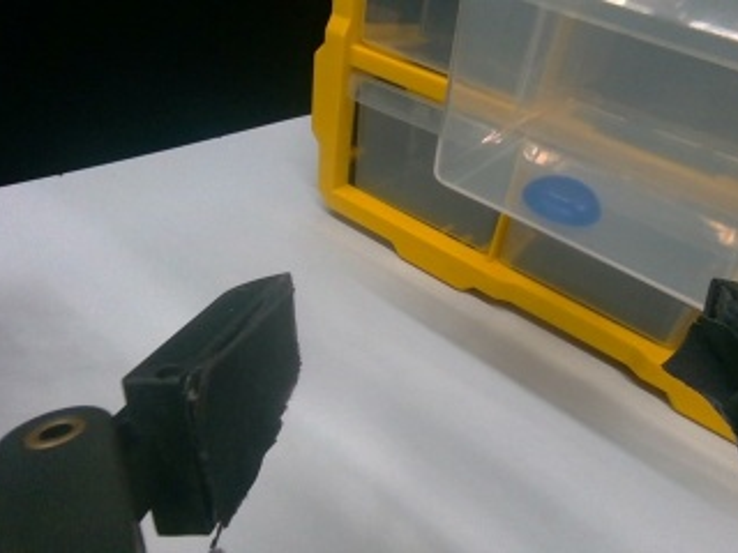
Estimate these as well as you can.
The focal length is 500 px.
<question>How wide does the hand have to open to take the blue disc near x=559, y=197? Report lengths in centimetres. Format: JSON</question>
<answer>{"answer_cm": 1.5}</answer>
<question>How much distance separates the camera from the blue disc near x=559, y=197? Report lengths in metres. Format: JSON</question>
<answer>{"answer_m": 0.169}</answer>
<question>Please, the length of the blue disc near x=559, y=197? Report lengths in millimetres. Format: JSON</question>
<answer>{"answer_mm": 27}</answer>
